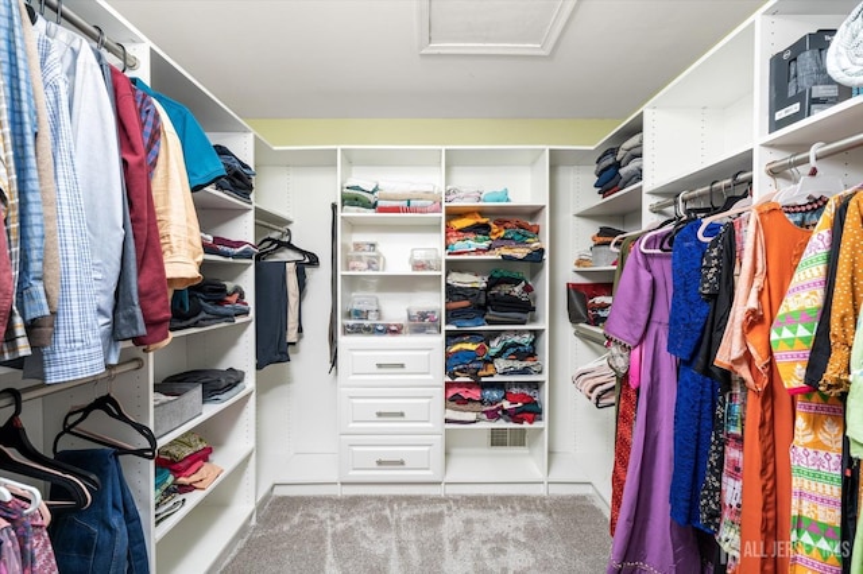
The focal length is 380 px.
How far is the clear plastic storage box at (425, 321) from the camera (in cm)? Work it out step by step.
Opposite edges: (406, 320), (440, 320)
Physical size ~ 21.1 cm
Size in pixels = 440 - 406 = 34 px
Distance from the camera = focal length * physical size / size in pixels = 380 * 21.1 / 34 = 235.8 cm
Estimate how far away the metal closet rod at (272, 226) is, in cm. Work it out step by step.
Opposite edges: (254, 221), (286, 231)
Physical size ~ 20.6 cm
Size in pixels = sqrt((286 - 254)**2 + (231 - 221)**2) = 34 px
Distance from the camera = focal length * physical size / size in pixels = 380 * 20.6 / 34 = 230.2 cm
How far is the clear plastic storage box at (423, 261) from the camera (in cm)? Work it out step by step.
Opposite edges: (409, 259), (441, 259)
Physical size ~ 19.5 cm
Size in pixels = 441 - 409 = 32 px
Distance from the camera = focal length * physical size / size in pixels = 380 * 19.5 / 32 = 231.6 cm
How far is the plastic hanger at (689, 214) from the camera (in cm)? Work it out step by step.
Opposite edges: (651, 207), (720, 207)
Physical size ~ 23.9 cm
Size in pixels = 720 - 651 = 69 px
Distance from the camera = focal length * physical size / size in pixels = 380 * 23.9 / 69 = 131.6 cm
